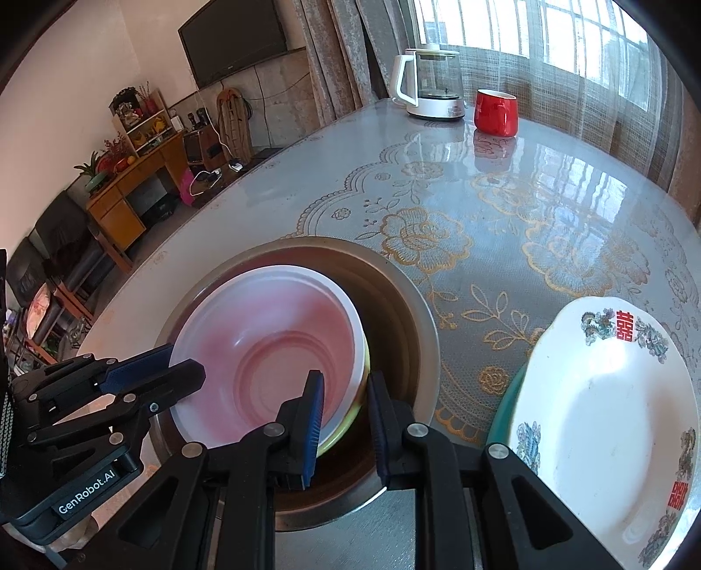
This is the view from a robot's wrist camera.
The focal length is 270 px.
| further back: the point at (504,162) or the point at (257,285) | point at (504,162) |
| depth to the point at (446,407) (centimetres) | 15.0 |
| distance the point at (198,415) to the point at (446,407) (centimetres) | 15.0 |
